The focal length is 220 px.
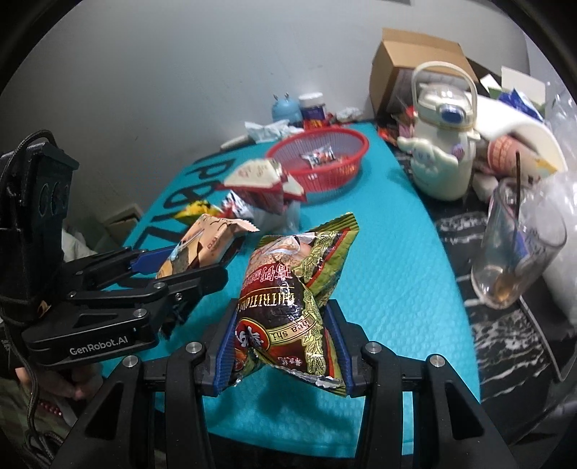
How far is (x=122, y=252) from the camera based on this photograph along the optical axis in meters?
0.157

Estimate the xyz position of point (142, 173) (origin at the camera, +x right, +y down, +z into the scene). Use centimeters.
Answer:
(-59.6, -30.5, 76.6)

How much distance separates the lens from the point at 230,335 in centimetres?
8.8

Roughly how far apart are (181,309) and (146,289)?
3.2cm

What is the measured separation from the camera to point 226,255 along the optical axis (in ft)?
0.485

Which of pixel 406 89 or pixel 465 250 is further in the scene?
pixel 406 89

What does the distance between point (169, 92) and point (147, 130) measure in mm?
176

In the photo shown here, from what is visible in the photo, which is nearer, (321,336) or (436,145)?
(321,336)

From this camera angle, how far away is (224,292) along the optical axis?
10.37 inches

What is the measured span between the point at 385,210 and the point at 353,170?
8.0cm

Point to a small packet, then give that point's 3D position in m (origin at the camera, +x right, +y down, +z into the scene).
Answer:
(319, 157), at (0.063, -0.157, 0.368)

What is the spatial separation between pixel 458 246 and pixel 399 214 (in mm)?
90

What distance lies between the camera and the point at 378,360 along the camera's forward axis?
6.7 cm

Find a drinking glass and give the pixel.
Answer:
(519, 249)

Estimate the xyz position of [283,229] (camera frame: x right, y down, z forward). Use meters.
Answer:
(0.000, -0.022, 0.296)

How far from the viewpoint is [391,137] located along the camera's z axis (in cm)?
39.7

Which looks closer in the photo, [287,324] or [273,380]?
[287,324]

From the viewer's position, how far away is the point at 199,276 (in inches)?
5.12

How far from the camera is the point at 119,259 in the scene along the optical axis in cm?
14.1
